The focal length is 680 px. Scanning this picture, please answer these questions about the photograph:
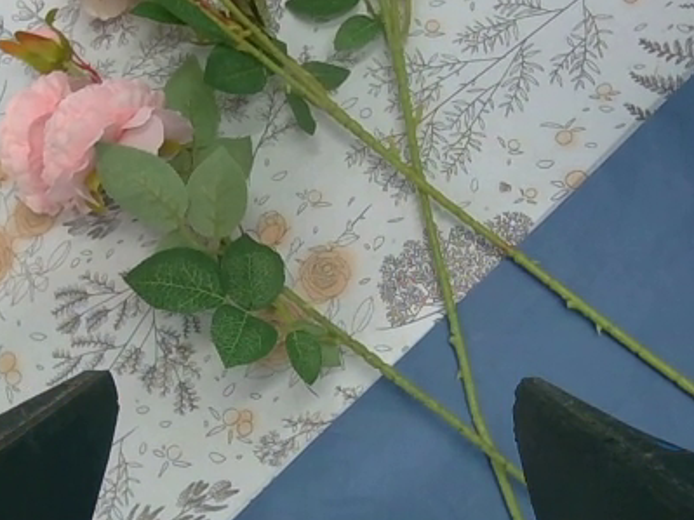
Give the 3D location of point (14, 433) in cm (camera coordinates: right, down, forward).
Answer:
(-5.1, 2.7, 10.0)

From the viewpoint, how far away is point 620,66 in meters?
0.377

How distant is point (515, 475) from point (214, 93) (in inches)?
10.42

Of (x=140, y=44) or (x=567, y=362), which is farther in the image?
(x=140, y=44)

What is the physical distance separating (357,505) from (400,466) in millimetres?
29

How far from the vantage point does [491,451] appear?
0.332 meters

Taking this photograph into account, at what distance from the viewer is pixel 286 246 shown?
37.5 cm

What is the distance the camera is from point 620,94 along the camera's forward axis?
0.374 metres

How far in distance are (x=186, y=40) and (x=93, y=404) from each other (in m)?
0.321

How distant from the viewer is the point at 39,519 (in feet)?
0.346

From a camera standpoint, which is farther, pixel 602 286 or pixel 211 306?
pixel 602 286

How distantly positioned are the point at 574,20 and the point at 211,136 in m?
0.210

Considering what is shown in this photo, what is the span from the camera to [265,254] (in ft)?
1.107

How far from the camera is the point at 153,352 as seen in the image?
1.214ft

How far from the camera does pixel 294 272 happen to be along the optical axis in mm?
372

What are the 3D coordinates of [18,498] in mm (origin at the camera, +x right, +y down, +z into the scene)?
(-50, 36, 98)

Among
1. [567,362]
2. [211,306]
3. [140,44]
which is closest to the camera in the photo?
[211,306]

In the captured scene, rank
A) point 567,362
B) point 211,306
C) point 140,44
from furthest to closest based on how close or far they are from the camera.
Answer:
point 140,44
point 567,362
point 211,306

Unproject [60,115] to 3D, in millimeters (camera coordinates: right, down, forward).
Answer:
(-139, -69, 328)

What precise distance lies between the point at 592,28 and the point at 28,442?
369 mm

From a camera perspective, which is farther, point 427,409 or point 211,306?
point 427,409

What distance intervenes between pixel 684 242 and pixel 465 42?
0.518 feet

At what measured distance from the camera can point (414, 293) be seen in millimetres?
363
